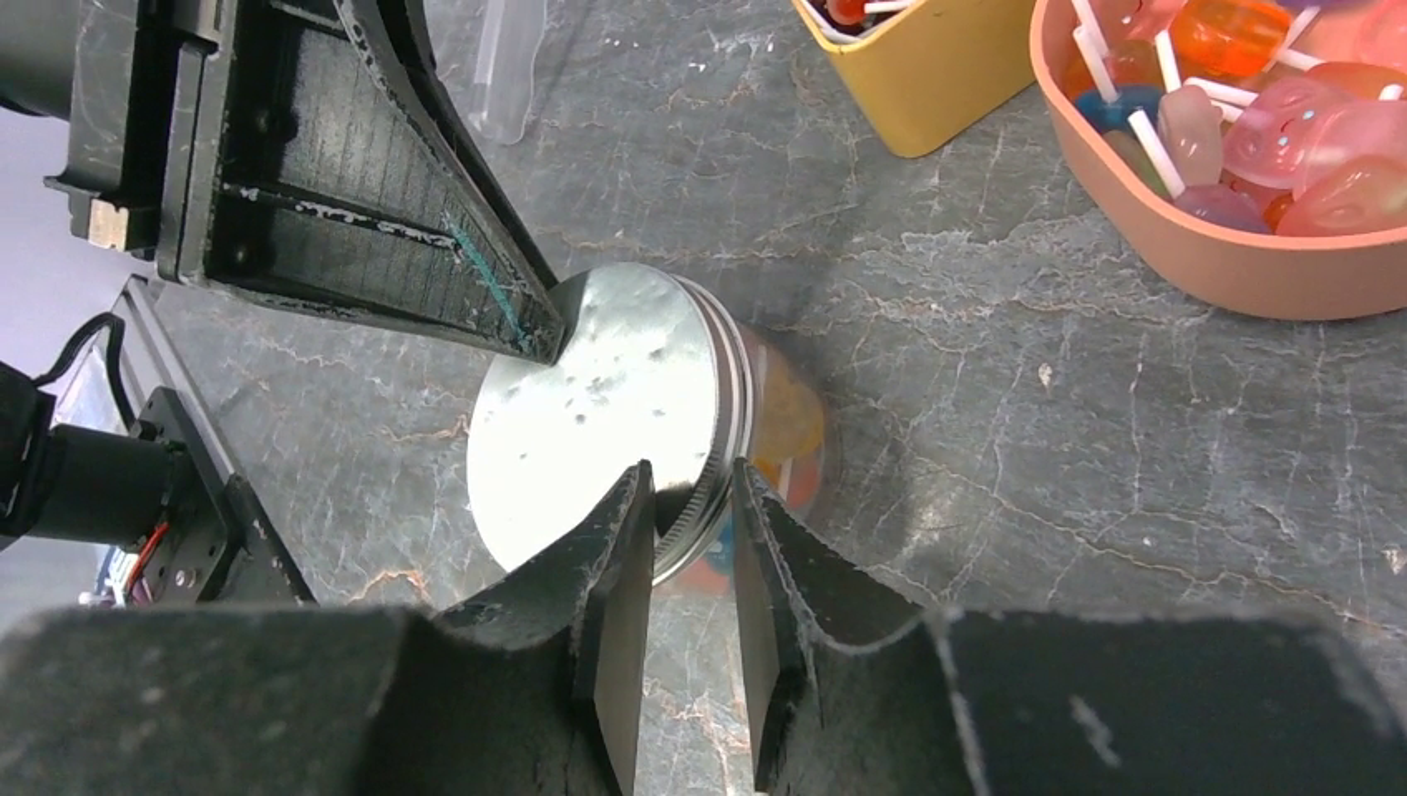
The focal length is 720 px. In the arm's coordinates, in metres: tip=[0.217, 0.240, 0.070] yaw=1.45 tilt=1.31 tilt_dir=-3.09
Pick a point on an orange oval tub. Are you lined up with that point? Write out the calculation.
Orange oval tub: pixel (1273, 277)
Spot straight below the gripper: (693, 481)
Error right in the picture ≈ 0.107 m
Error up in the picture ≈ 0.030 m
Picture right, in the arm's axes = (cos(yaw), sin(yaw)) = (cos(1.45), sin(1.45)) = (0.121, 0.993)
Picture up, in the arm's axes = (-sin(yaw), cos(yaw)) = (-0.993, 0.121)
Move = error right × picture right + error up × picture up = 0.107 × (0.121, 0.993) + 0.030 × (-0.993, 0.121) = (-0.017, 0.110) m
New position = tip + move = (0.217, 0.240) + (-0.017, 0.110) = (0.200, 0.350) m
Distance to move = √((-0.017)² + 0.110²) = 0.111 m
Lined up (within 0.02 m)? 0.111 ≥ 0.02, so no
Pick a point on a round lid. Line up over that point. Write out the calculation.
Round lid: pixel (603, 410)
Spot straight below the gripper: (693, 481)
Error right in the picture ≈ -0.026 m
Error up in the picture ≈ 0.021 m
Picture right, in the arm's axes = (cos(yaw), sin(yaw)) = (cos(1.45), sin(1.45)) = (0.121, 0.993)
Picture up, in the arm's axes = (-sin(yaw), cos(yaw)) = (-0.993, 0.121)
Move = error right × picture right + error up × picture up = -0.026 × (0.121, 0.993) + 0.021 × (-0.993, 0.121) = (-0.024, -0.023) m
New position = tip + move = (0.217, 0.240) + (-0.024, -0.023) = (0.193, 0.217) m
Distance to move = √((-0.024)² + (-0.023)²) = 0.033 m
Lined up before the move (within 0.02 m)? 0.033 ≥ 0.02, so no
